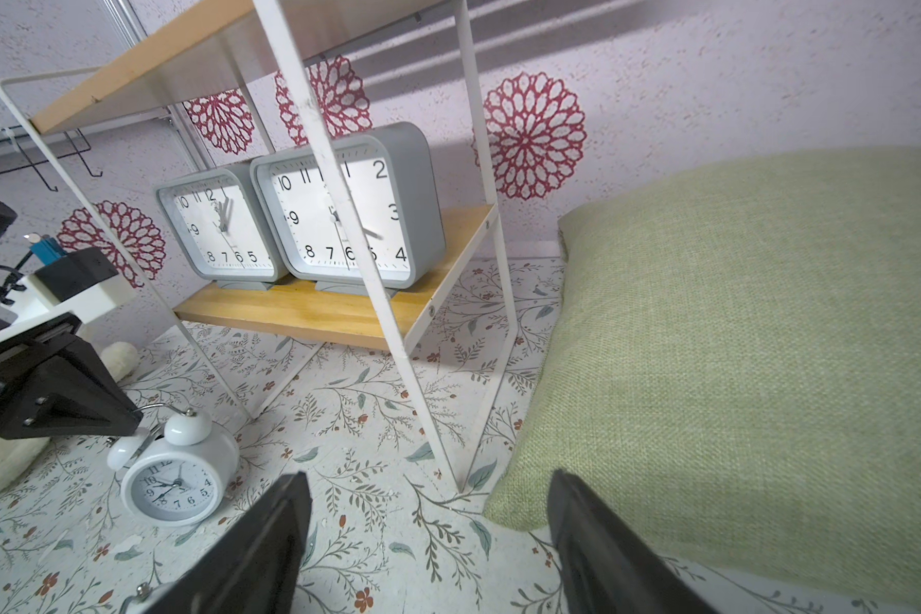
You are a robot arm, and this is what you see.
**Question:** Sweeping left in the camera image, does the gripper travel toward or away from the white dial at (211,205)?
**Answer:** toward

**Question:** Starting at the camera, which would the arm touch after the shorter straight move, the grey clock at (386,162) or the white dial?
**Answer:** the grey clock

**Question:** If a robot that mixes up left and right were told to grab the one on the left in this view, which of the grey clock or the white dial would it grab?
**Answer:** the grey clock

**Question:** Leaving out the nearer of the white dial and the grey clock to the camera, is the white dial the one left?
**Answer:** yes

